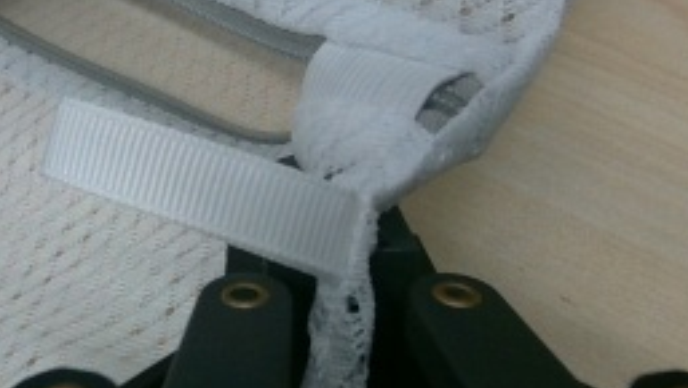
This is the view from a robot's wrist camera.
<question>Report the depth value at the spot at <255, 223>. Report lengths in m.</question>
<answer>0.08 m</answer>
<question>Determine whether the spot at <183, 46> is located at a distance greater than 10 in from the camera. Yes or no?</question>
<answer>no</answer>
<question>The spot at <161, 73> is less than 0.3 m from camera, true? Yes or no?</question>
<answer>yes</answer>
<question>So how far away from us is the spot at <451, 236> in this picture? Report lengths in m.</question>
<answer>0.13 m</answer>
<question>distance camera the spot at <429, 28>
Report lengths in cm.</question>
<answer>14 cm</answer>
